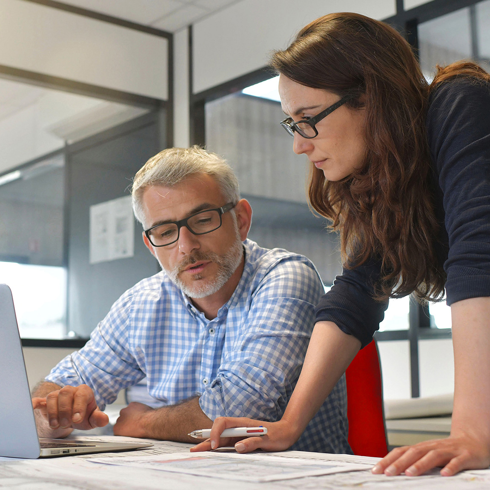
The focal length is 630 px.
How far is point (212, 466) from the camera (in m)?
0.828
